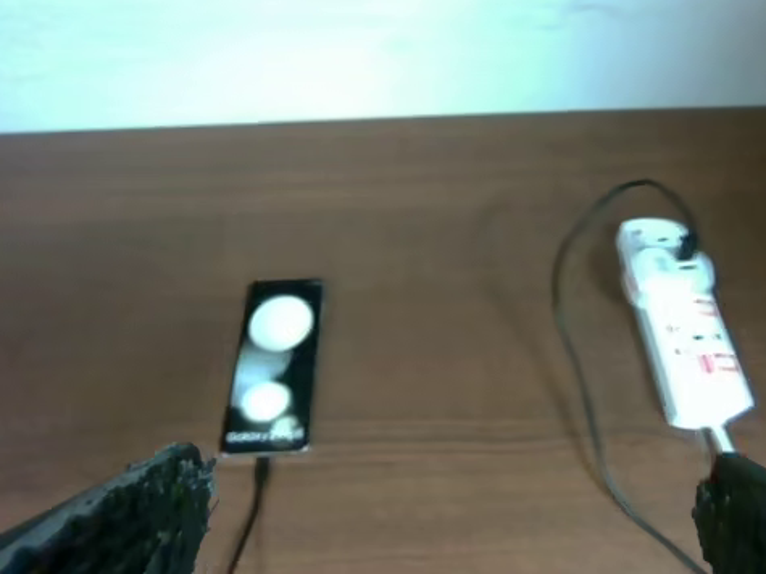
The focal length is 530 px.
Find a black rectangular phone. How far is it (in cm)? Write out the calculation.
Position in the image: (276, 358)
Opposite edges: (236, 363), (314, 370)
Span in pixels = √((314 - 236)² + (370 - 363)²) = 78 px
Real span ≈ 6.9 cm
Distance = focal length × real span / span in pixels = 530 × 6.9 / 78 = 46.9 cm
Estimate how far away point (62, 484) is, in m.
0.397
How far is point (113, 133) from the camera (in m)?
0.627
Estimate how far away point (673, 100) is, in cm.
66.8
